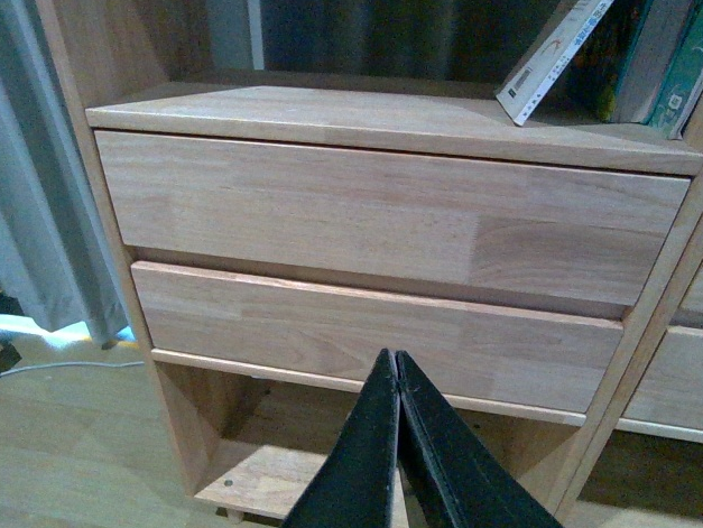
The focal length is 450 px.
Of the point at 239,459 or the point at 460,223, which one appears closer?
the point at 460,223

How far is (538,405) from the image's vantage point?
20.28 inches

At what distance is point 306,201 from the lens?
43.3cm

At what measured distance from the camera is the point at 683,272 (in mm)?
404

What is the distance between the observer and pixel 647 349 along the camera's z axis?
451 mm

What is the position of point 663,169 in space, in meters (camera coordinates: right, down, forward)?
(0.255, -0.077, 0.364)

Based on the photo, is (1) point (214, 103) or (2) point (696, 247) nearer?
(2) point (696, 247)

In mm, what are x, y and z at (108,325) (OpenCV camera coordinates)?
(-660, 168, 1202)

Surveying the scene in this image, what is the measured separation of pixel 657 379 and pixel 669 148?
25.2 cm

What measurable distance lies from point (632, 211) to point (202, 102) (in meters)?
0.428

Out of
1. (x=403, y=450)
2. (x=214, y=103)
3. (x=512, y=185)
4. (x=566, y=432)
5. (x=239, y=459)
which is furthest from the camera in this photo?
(x=239, y=459)

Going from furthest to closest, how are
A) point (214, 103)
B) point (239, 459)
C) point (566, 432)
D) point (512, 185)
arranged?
point (239, 459), point (566, 432), point (214, 103), point (512, 185)

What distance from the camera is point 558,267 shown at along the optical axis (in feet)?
1.386

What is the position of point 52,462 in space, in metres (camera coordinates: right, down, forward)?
(-0.604, 0.400, 0.886)

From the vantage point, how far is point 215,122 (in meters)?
0.414

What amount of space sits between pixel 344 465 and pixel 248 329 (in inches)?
19.09

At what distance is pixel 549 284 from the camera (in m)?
0.434

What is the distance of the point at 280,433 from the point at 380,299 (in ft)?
1.711

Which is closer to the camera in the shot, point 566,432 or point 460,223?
point 460,223

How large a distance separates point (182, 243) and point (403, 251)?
0.240 metres

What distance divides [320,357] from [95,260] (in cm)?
85.2

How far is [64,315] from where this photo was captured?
123.1 cm

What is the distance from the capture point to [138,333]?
1.864ft
